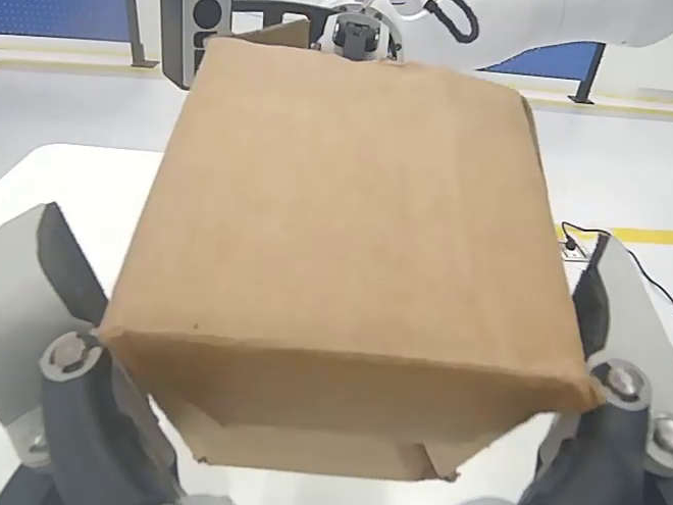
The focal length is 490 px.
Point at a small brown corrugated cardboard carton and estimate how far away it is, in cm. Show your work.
Pixel: (343, 288)
Opposite edges: (133, 237), (570, 301)
Apparent size = √((570 - 133)² + (301 - 237)²) = 442 px
Actual size ≈ 7.8 cm
Distance = focal length × actual size / apparent size = 490 × 7.8 / 442 = 8.6 cm
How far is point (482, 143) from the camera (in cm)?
10.6
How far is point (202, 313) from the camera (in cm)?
7.7
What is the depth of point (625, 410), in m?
0.08
